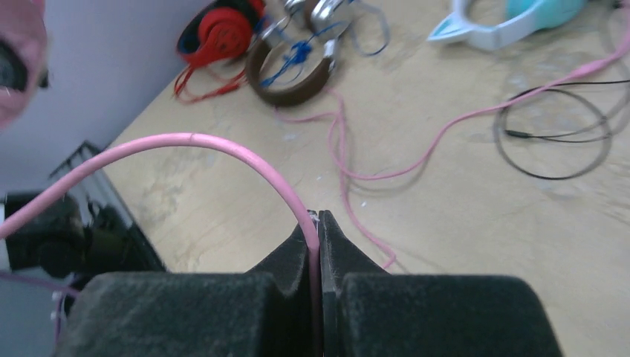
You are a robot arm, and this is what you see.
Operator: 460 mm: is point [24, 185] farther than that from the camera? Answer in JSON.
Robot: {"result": true}
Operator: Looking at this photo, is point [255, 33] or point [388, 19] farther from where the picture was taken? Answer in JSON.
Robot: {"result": "point [255, 33]"}
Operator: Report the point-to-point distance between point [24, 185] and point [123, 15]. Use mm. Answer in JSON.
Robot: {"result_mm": 372}
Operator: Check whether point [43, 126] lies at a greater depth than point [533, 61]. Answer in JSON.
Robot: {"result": true}
